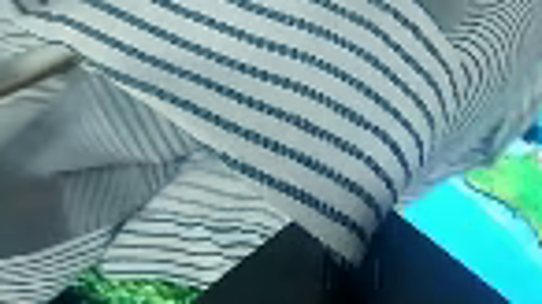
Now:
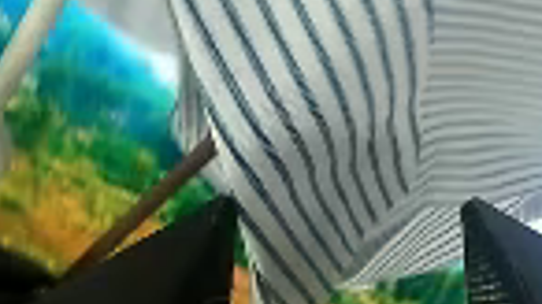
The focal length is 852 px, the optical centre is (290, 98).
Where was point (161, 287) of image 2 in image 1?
on the gripper
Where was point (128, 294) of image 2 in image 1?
on the gripper
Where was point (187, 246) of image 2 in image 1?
on the gripper
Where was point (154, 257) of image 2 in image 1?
on the gripper
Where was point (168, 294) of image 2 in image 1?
on the gripper
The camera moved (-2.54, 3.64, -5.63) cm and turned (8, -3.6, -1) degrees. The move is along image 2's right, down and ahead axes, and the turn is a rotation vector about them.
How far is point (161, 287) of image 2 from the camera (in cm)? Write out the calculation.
Match in image 1: it moves with the camera, so can't triangulate
Estimated depth ≈ 12.4 cm
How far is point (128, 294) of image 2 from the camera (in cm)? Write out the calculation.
Match in image 1: it moves with the camera, so can't triangulate
Estimated depth ≈ 11.9 cm
